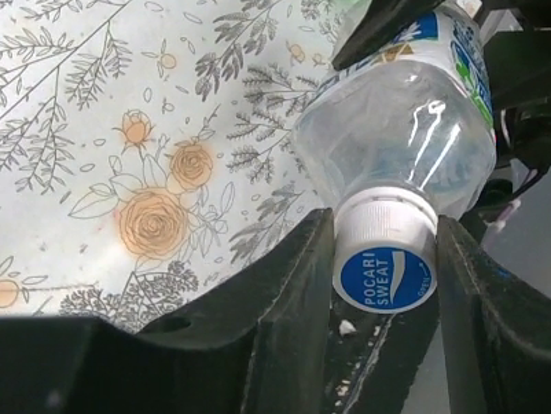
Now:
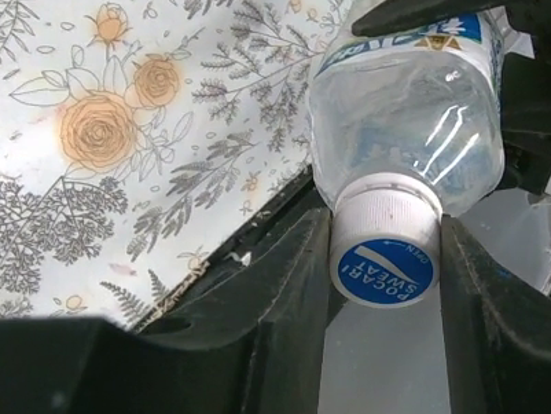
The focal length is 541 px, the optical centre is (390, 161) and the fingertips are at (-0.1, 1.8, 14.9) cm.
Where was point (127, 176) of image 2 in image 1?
[190, 256]
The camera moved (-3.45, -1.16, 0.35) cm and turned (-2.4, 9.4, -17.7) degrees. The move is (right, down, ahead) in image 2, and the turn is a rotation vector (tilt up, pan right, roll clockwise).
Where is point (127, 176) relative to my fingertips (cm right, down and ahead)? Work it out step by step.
In image 1: (190, 256)
Lens distortion: small
With the camera's turn undone = (190, 256) rotated by (2.4, -9.4, 17.7) degrees = (66, 155)
Shift in x = 66 - 127 = -61 px
Pixels from centre = 66 - 390 = -324 px
Depth = (focal length * move right - pixels from centre * move ahead) / shift = (541 * (-3.45) - (-324) * 0.35) / (-61) = (-1866.45 - (-113.4)) / (-61) = -1753.05 / (-61) = 28.7 cm
Right of the camera = (x - centre x) * depth / focal length = (127 - 390) * 28.7 / 541 = -14.0 cm
Down from the camera = (y - centre y) * depth / focal length = (176 - 161) * 28.7 / 541 = 0.8 cm
From the fingertips = (right, down, depth) - fingertips = (-14.0, 0.8, 28.7) - (-0.1, 1.8, 14.9) = (-13.9, -1.0, 13.8) cm
Would the fingertips close on that exact spot? no
